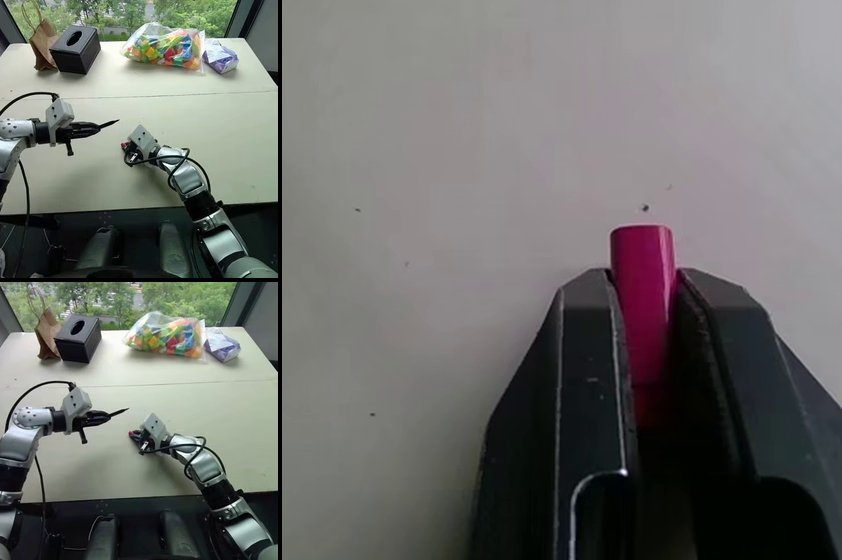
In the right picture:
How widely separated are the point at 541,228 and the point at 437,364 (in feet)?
0.102

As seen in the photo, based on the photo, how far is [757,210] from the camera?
4.64 inches

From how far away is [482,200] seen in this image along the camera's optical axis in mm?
120

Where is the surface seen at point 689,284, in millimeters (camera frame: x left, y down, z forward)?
(-18, 1, 89)

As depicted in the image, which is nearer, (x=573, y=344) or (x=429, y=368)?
(x=573, y=344)

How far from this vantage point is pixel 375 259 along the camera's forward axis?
11.6cm

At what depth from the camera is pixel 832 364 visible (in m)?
0.104

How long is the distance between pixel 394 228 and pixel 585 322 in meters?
0.057

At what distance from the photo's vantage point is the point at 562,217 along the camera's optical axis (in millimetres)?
118

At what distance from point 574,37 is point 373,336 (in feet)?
0.262

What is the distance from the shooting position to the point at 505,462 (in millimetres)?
64

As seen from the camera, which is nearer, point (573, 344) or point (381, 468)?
point (573, 344)

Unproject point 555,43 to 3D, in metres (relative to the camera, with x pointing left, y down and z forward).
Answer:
(0.001, -0.053, 0.139)

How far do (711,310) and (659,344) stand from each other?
12 mm

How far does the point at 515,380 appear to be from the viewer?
7.4 cm

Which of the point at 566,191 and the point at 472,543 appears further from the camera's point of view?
the point at 566,191

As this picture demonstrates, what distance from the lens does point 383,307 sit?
0.112m

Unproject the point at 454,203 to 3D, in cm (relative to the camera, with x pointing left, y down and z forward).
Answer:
(2.1, -1.5, 12.0)

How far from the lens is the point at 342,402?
0.342ft

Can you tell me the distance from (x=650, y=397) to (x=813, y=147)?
68mm
